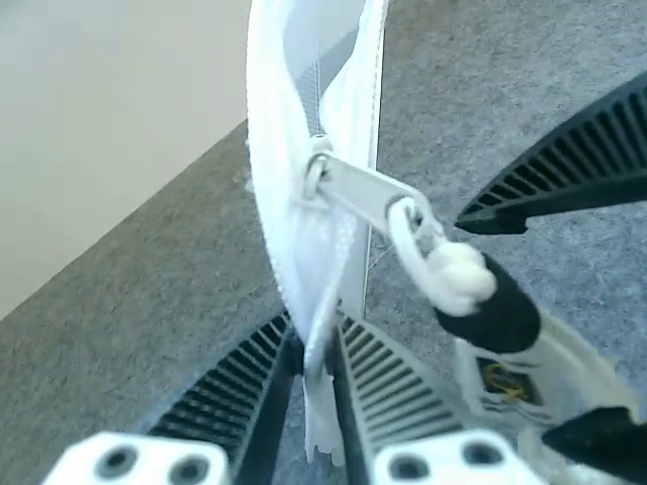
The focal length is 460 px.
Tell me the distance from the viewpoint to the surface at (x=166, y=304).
39.8 centimeters or so.
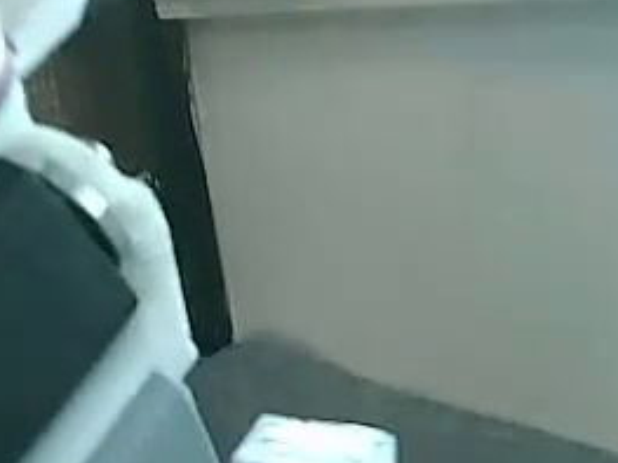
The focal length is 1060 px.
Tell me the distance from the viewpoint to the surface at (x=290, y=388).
69.3 centimeters or so.
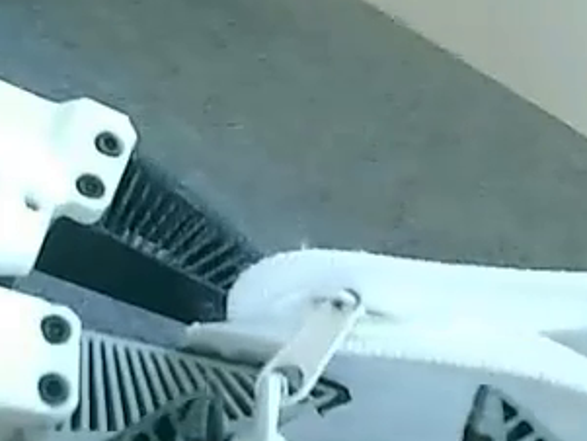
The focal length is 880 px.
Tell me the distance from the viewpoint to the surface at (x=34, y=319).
14.6 centimeters or so.
